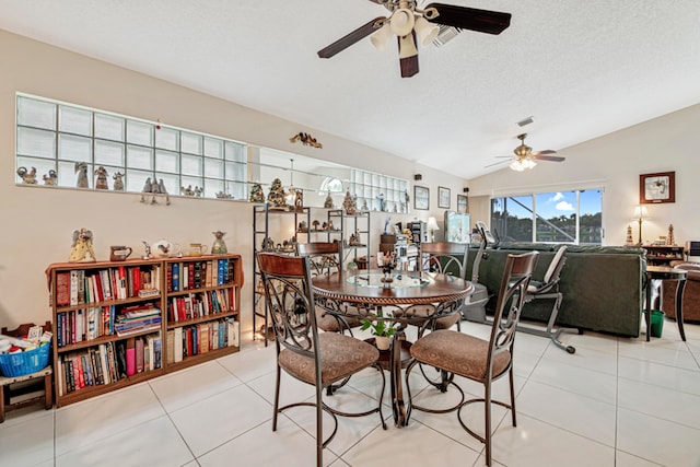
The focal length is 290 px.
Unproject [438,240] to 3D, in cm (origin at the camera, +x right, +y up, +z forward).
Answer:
(198, -15, 653)

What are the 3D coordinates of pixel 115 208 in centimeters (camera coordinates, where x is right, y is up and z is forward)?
(-191, 21, 237)

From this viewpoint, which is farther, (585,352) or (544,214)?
(544,214)

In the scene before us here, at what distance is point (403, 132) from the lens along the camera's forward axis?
174 inches

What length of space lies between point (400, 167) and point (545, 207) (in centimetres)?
400

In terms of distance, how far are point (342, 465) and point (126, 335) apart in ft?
6.01

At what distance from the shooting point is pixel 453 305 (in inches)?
70.9

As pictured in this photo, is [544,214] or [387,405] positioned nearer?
[387,405]

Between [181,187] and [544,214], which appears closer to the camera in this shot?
[181,187]

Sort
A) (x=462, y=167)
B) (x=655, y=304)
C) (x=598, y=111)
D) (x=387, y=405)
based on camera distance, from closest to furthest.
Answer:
(x=387, y=405) → (x=655, y=304) → (x=598, y=111) → (x=462, y=167)

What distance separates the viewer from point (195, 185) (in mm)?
2861

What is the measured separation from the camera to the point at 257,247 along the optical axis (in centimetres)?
325

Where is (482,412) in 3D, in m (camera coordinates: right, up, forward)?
(0.84, -1.13, 1.83)

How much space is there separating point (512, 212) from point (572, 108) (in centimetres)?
331

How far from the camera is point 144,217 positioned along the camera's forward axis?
2510 millimetres

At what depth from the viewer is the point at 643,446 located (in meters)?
1.53

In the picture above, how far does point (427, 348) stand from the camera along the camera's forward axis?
1.66 meters

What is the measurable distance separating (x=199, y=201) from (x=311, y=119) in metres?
1.68

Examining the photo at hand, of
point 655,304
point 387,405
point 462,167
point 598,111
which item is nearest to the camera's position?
point 387,405

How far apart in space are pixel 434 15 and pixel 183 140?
94.7 inches

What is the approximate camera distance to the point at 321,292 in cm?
169

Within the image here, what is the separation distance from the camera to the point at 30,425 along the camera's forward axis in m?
1.73

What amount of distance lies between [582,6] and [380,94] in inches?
73.2
